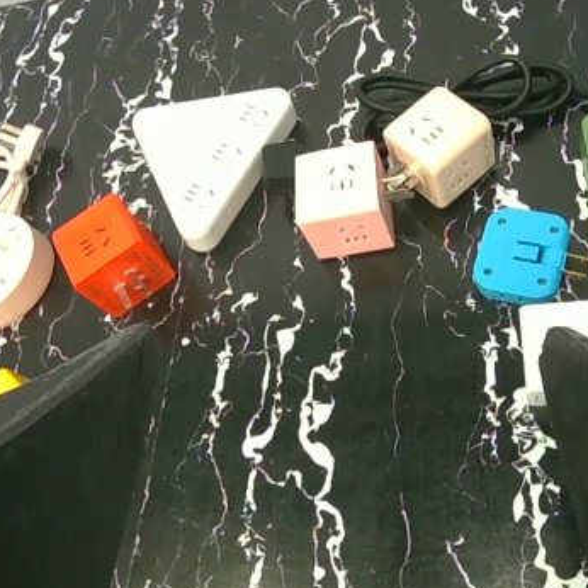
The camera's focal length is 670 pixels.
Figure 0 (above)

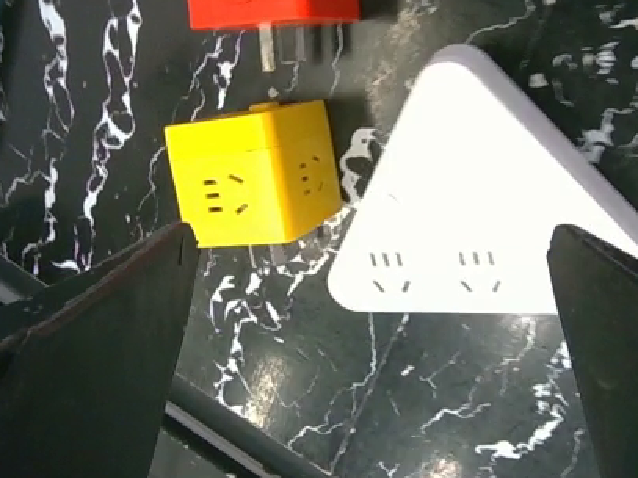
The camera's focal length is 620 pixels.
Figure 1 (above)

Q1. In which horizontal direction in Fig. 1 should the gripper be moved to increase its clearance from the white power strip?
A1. left

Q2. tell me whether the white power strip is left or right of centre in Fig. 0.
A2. left

